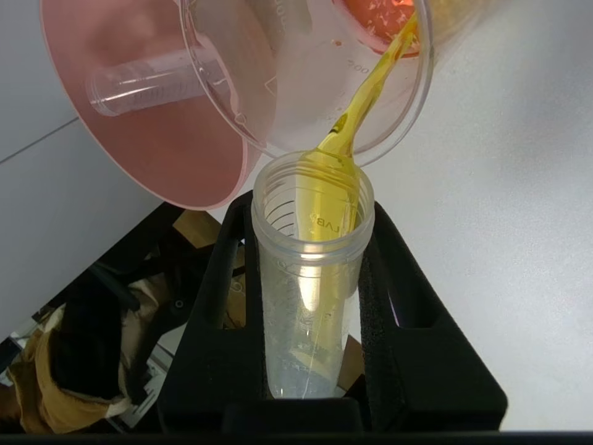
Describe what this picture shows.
A yellow liquid is being poured from a clear container into a clear plastic tube held by a black gripper, with a pink container holding another clear tube beside a white surface.
From this vantage point, how far off is pixel <488, 331>? Report lengths in mm. Return JSON.
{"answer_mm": 300}
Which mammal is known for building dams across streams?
The beaver is known for building dams across streams.
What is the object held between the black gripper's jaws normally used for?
It is normally used for holding and measuring small amounts of liquid.
Can you tell how much farther the camera is from the pink bowl near <152, 136> than from pixel <537, 104>? Report lengths in mm. Return JSON.
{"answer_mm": 91}
